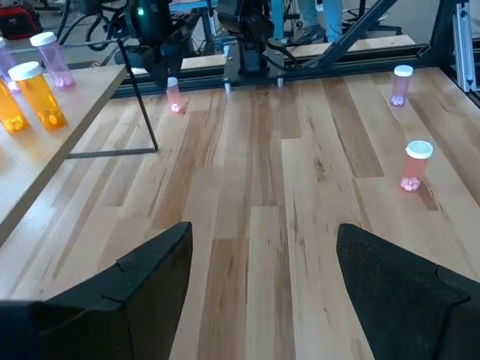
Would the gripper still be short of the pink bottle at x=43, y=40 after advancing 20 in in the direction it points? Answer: No
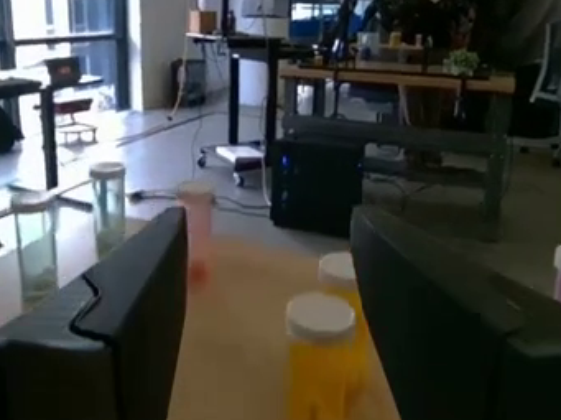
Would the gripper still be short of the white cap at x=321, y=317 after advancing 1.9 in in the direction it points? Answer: Yes
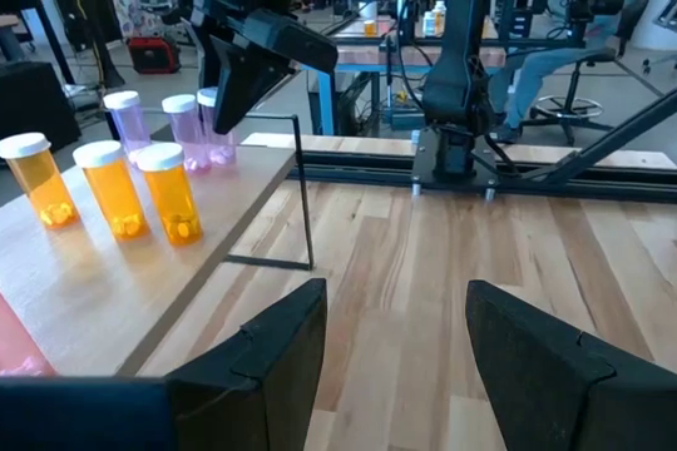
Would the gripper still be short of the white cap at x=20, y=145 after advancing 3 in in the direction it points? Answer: Yes
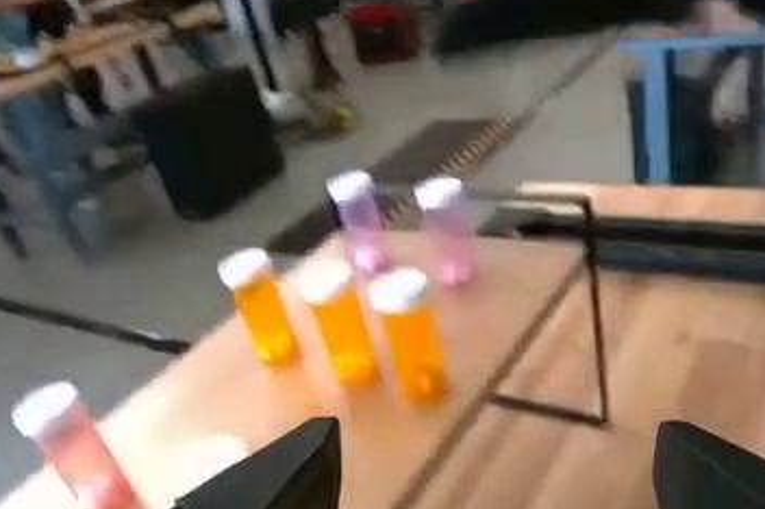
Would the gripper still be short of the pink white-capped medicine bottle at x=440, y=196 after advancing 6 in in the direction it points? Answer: Yes
